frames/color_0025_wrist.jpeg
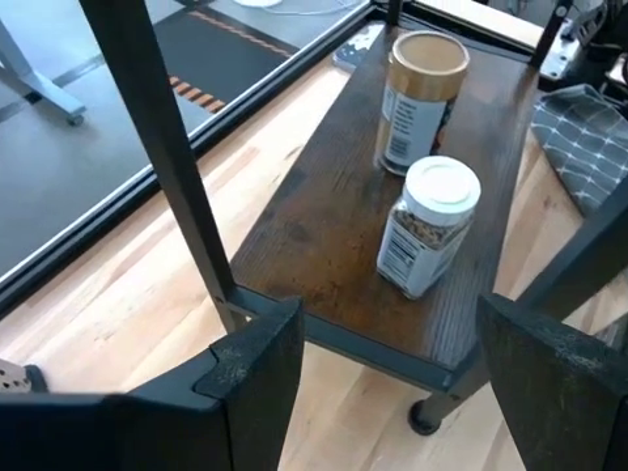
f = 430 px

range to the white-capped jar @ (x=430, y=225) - 26.9 cm.
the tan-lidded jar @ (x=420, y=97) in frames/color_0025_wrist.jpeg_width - 5.5 cm.
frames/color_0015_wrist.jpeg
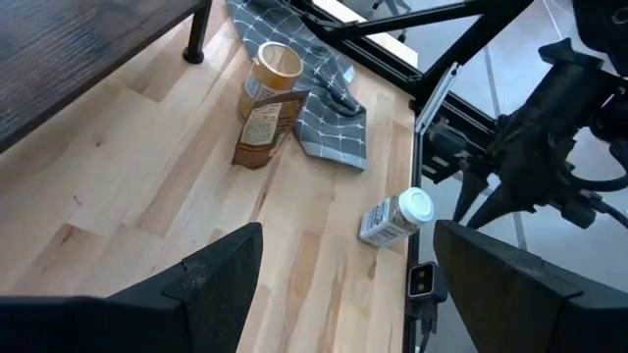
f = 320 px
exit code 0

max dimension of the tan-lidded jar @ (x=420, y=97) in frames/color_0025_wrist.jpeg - 12.2 cm.
